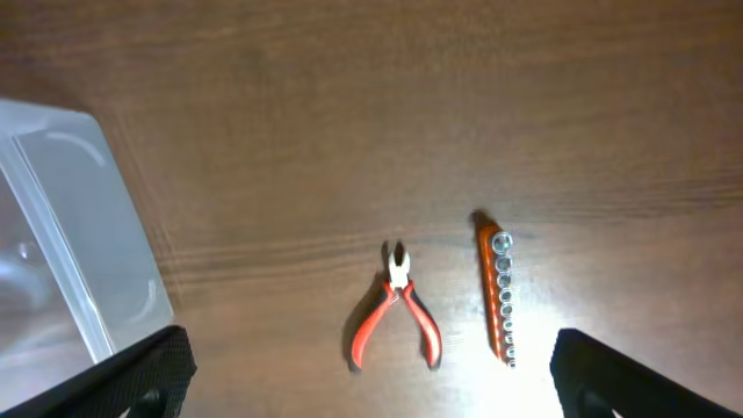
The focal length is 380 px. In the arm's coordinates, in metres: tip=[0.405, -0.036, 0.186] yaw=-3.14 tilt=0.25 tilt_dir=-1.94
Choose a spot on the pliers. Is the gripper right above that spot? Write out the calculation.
Pliers: pixel (396, 286)
Spot straight below the gripper: (344, 204)
Offset right in the picture ≈ 0.040 m
Offset up in the picture ≈ -0.065 m
Picture right, in the arm's axes = (cos(yaw), sin(yaw)) = (cos(-3.14), sin(-3.14)) = (-1.000, -0.002)
Picture up, in the arm's axes = (-sin(yaw), cos(yaw)) = (0.002, -1.000)
Move = offset right · picture right + offset up · picture up = 0.040 · (-1.000, -0.002) + (-0.065) · (0.002, -1.000) = (-0.040, 0.065) m
Goal = tip + move = (0.405, -0.036) + (-0.040, 0.065) = (0.365, 0.029) m
Length of the move = √((-0.040)² + 0.065²) = 0.076 m
Lined up (within 0.02 m)? 0.076 ≥ 0.02, so no
